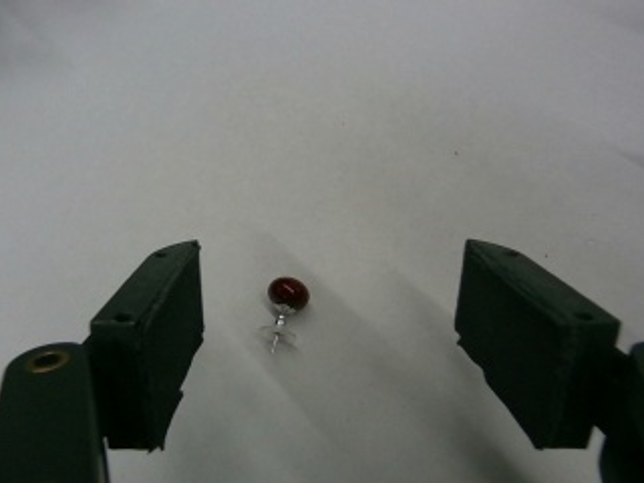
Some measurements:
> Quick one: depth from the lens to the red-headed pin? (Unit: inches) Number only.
4.7
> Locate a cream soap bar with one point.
not in this picture
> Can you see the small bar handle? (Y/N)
N
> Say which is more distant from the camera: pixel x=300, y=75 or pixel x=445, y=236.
pixel x=300, y=75
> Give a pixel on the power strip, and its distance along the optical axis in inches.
can't see any power strip
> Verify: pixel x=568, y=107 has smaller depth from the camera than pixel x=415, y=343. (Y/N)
N
